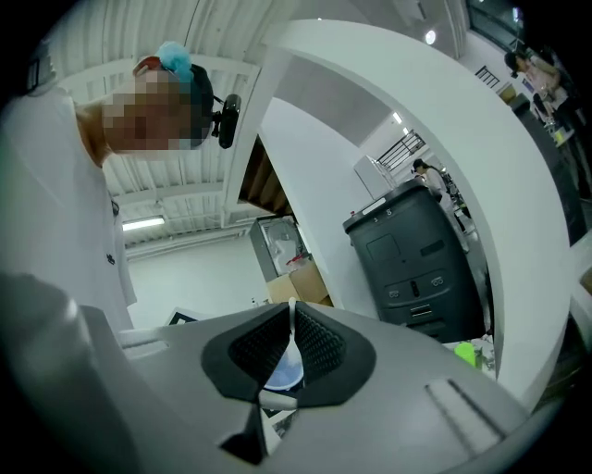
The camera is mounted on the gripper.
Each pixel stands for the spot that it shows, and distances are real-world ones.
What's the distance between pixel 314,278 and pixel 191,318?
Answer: Around 85.9 centimetres
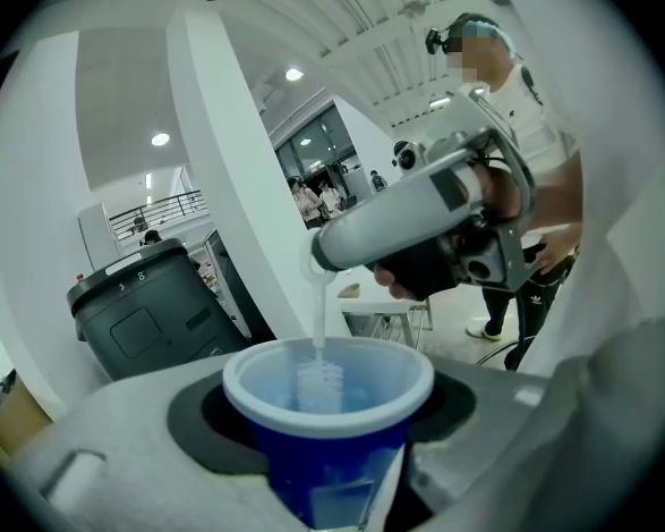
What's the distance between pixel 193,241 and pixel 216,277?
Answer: Around 446.9 centimetres
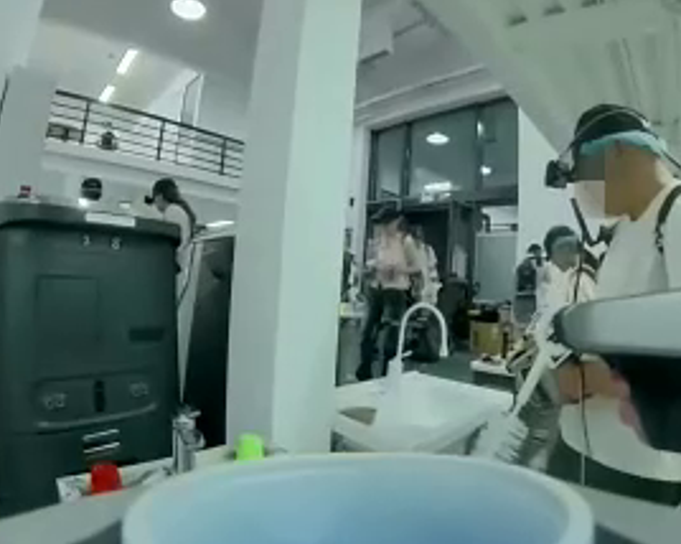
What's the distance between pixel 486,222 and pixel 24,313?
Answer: Around 546.0 centimetres
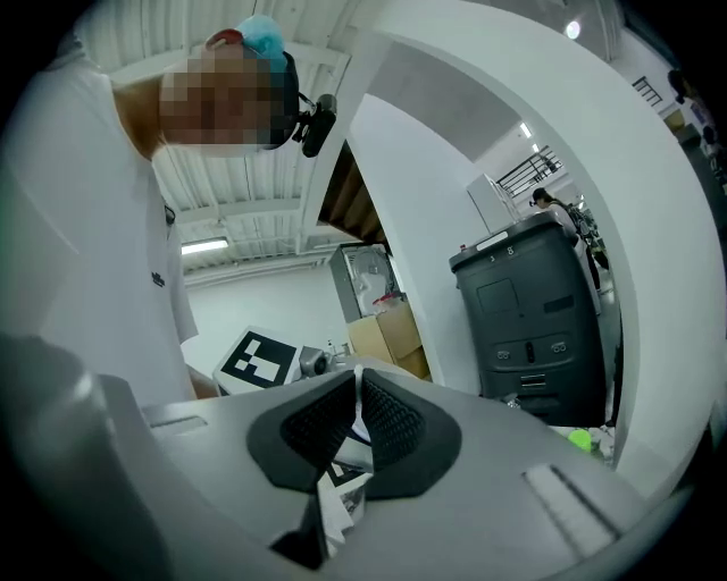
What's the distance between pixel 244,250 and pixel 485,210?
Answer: Around 360.5 centimetres
